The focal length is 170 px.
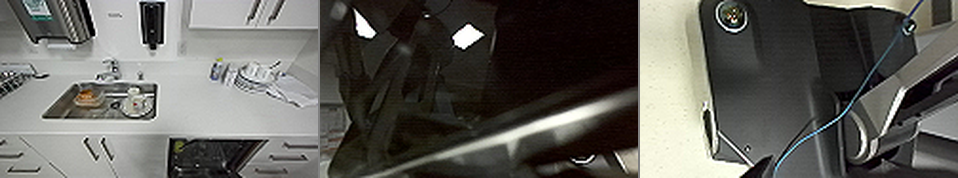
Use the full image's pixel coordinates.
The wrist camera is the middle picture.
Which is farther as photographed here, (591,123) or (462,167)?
(462,167)

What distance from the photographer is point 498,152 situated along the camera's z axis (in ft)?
0.348

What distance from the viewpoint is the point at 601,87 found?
9.0 cm

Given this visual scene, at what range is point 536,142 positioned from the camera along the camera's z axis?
96 mm

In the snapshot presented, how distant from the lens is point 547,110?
99 mm

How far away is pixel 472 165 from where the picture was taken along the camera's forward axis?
11.9cm

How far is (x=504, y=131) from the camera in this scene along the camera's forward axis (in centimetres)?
10.4

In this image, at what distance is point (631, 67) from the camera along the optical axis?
10.1 centimetres

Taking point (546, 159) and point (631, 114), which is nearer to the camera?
point (631, 114)

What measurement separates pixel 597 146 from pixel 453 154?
0.087 meters

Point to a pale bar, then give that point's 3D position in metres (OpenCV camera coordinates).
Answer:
[532, 127], at (0.031, 0.022, 0.097)

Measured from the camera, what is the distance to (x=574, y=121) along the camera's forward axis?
8.8cm

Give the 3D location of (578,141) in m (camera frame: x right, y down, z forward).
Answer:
(0.053, 0.028, 0.091)

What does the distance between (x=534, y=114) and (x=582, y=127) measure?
25mm

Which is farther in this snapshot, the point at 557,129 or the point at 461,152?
the point at 461,152

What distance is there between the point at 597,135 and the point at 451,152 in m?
0.088

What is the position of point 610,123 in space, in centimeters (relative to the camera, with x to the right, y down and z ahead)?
(6.3, 1.7, 8.2)

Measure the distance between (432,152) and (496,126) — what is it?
0.181ft
